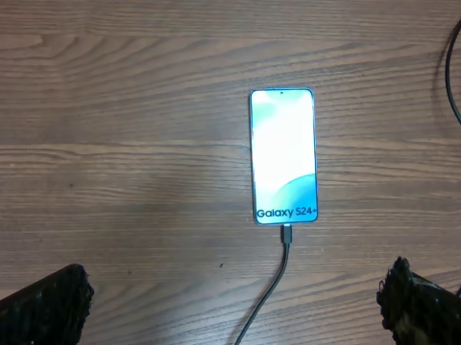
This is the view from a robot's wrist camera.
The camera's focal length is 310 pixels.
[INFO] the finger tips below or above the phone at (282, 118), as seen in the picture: below
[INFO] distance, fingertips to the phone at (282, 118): 28.9 cm
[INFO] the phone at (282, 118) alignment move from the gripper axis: 4.7 cm to the right, then 3.0 cm down
